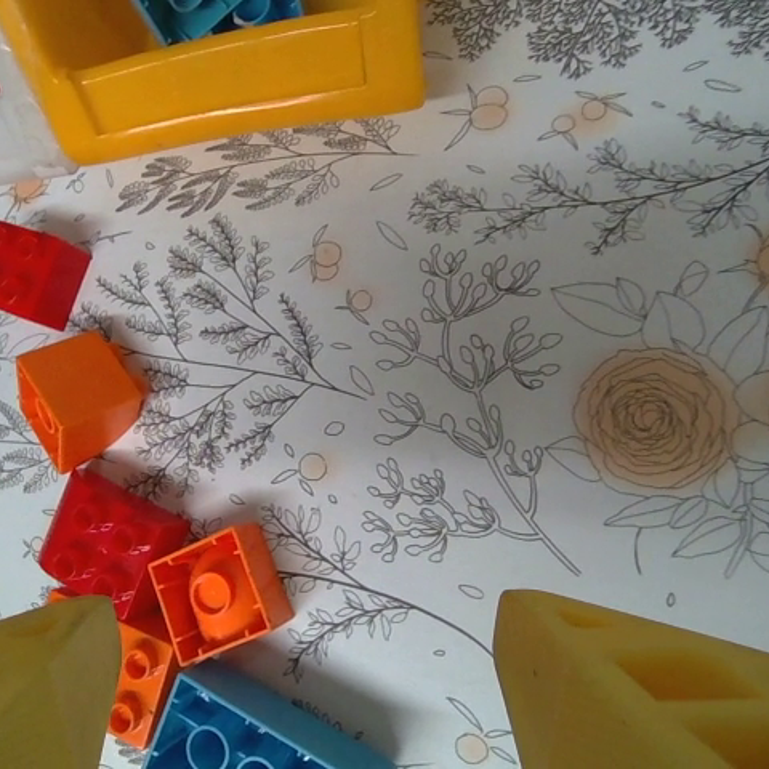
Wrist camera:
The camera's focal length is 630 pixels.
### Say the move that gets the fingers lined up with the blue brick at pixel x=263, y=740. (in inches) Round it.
0 inches left and 4 inches down

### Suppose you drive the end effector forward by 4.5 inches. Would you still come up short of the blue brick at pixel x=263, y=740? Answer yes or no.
no

